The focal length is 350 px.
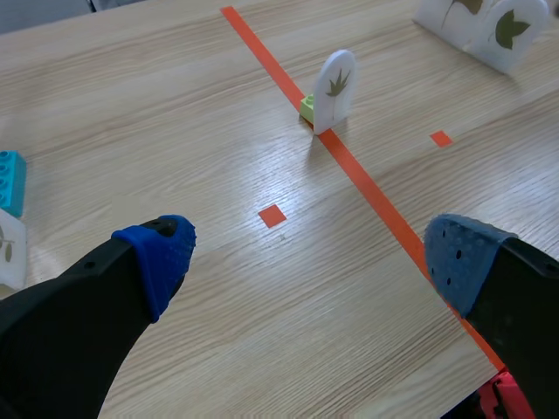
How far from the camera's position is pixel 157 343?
0.884 feet

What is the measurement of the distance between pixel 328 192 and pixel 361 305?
114 millimetres

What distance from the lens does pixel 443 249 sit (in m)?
0.105

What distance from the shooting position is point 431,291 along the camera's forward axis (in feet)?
0.985

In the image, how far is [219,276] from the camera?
297 mm

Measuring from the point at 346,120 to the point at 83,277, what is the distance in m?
0.356

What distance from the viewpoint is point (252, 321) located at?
0.281 m

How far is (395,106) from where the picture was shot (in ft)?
1.319

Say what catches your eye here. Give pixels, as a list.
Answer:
- green brick (307, 107)

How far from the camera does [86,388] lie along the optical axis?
7.6 centimetres

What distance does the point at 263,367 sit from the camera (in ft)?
0.871

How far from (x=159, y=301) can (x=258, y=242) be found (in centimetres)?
21.1

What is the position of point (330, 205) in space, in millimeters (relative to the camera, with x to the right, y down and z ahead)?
(47, -11, 335)

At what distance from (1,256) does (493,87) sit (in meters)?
0.544

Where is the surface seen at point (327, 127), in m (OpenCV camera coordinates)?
(0.048, -0.098, 0.376)

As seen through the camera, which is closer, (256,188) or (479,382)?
(479,382)

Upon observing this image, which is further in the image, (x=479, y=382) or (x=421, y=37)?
(x=421, y=37)
